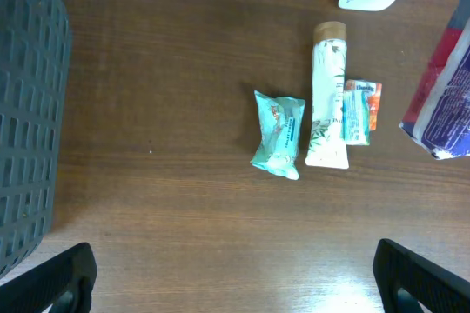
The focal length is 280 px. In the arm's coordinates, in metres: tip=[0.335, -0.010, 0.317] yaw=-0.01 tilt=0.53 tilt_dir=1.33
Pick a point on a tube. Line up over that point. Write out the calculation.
Tube: pixel (327, 156)
Going straight down, the gripper lands at: (206, 192)
Offset right in the image ≈ 0.168 m
Offset up in the image ≈ 0.055 m
Image right, in the arm's axes = (cos(yaw), sin(yaw)) = (cos(-0.01), sin(-0.01)) = (1.000, -0.010)
Image up, in the arm's axes = (-sin(yaw), cos(yaw)) = (0.010, 1.000)
Move = offset right × image right + offset up × image up = 0.168 × (1.000, -0.010) + 0.055 × (0.010, 1.000) = (0.169, 0.053) m
Target = tip + move = (0.335, -0.010) + (0.169, 0.053) = (0.504, 0.043) m
Length of the move = √(0.169² + 0.053²) = 0.177 m
Already lined up (within 0.02 m)? 0.177 ≥ 0.02, so no
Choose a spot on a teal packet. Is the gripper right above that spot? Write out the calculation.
Teal packet: pixel (281, 109)
Going straight down, the gripper lands at: (206, 192)
Offset right in the image ≈ 0.099 m
Offset up in the image ≈ 0.116 m
Image right, in the arm's axes = (cos(yaw), sin(yaw)) = (cos(-0.01), sin(-0.01)) = (1.000, -0.010)
Image up, in the arm's axes = (-sin(yaw), cos(yaw)) = (0.010, 1.000)
Move = offset right × image right + offset up × image up = 0.099 × (1.000, -0.010) + 0.116 × (0.010, 1.000) = (0.100, 0.115) m
Target = tip + move = (0.335, -0.010) + (0.100, 0.115) = (0.435, 0.105) m
Length of the move = √(0.100² + 0.115²) = 0.152 m
Lined up (within 0.02 m)? 0.152 ≥ 0.02, so no
